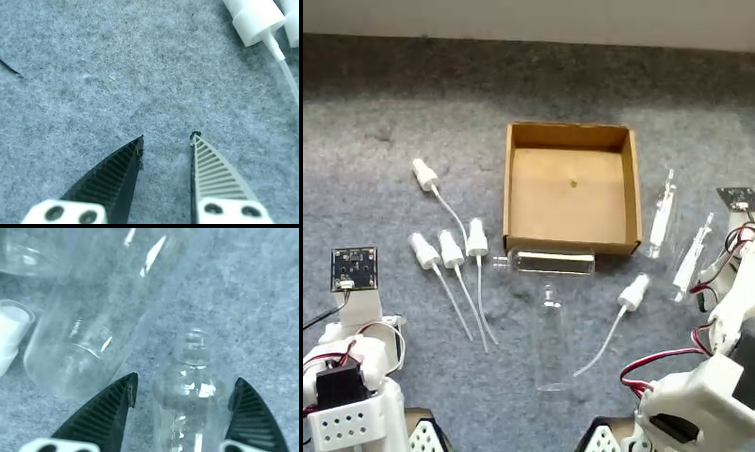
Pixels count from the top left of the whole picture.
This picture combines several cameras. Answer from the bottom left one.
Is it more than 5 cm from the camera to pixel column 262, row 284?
yes
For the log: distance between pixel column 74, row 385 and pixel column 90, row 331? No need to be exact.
Around 4 cm, point to point.
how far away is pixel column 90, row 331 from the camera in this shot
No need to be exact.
Around 12 cm.
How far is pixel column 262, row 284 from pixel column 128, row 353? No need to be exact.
About 8 cm.
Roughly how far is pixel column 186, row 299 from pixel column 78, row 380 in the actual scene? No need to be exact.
Close to 8 cm.
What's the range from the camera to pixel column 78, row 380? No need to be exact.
Maybe 13 cm.
